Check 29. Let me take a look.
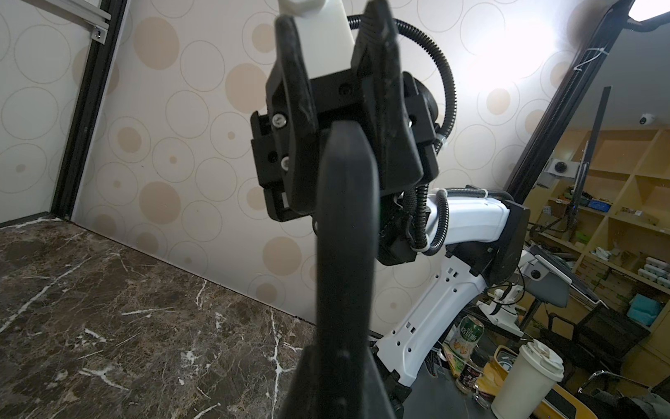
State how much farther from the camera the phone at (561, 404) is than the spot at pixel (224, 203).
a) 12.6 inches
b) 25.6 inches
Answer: a
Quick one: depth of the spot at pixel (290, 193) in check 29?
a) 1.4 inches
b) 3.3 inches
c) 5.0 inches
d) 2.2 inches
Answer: c
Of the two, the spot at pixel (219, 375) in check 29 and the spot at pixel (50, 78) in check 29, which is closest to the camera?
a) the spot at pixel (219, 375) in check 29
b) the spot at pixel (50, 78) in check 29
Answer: a
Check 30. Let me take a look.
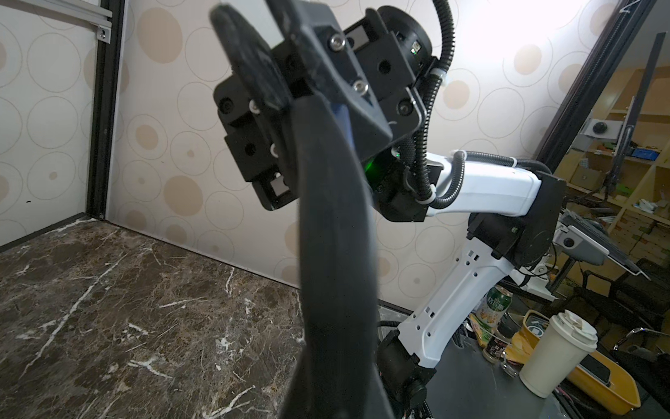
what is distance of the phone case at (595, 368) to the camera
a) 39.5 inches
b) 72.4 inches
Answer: a
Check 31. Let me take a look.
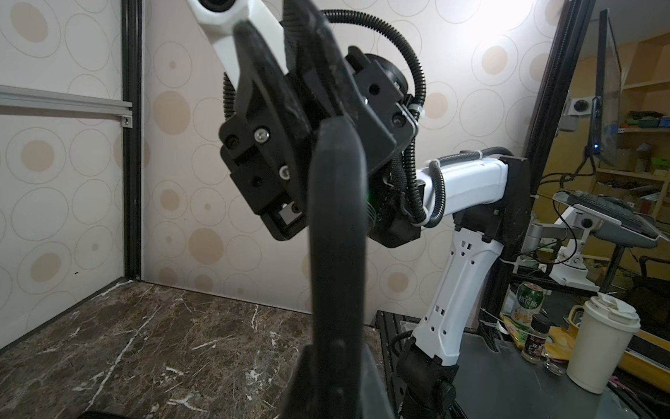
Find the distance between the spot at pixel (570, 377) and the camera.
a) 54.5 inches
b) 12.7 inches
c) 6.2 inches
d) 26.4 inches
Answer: d
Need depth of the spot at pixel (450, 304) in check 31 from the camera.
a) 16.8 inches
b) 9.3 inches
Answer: a
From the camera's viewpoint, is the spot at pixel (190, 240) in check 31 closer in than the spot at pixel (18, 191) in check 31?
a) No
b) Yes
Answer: a
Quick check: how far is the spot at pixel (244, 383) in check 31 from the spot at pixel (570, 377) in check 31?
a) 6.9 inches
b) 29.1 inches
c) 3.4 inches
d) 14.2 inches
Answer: b
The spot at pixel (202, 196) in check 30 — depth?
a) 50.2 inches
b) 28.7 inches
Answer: b
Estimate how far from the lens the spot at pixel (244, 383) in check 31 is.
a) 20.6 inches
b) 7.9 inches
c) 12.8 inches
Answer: a
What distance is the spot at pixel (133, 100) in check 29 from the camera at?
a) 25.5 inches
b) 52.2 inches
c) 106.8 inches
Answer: a
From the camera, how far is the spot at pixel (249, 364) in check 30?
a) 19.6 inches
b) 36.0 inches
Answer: a
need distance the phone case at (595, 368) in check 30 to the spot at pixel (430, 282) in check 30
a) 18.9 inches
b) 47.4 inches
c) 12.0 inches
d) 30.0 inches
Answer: d
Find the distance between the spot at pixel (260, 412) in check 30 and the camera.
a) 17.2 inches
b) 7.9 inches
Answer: a
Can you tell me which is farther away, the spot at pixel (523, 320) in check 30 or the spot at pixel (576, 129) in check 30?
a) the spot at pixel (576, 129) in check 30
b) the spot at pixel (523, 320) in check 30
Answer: b
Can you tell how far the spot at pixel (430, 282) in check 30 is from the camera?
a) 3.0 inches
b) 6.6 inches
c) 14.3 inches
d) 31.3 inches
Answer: d
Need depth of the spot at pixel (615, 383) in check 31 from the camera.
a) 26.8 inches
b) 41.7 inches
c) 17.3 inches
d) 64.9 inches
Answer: a
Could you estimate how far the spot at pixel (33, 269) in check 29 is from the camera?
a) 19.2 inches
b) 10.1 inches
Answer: a
